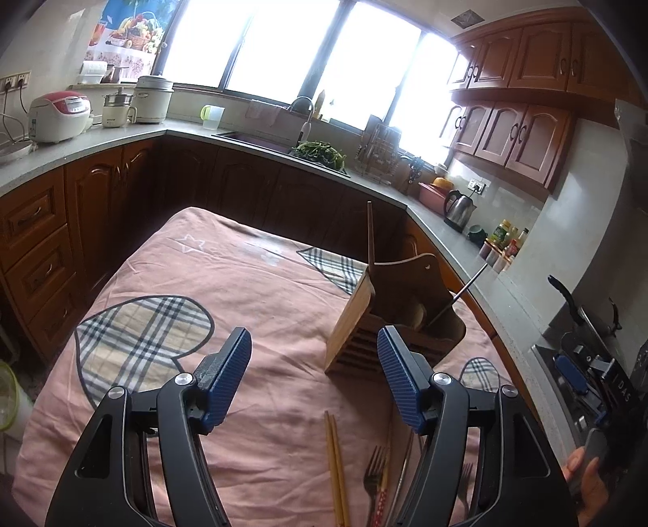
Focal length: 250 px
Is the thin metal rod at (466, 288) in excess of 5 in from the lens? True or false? true
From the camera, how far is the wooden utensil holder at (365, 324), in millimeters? 266 mm
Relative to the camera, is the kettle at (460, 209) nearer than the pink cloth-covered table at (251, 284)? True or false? false
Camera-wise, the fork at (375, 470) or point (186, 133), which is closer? the fork at (375, 470)
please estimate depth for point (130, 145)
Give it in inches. 32.2 in
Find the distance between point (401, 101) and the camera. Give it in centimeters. 159.8 cm
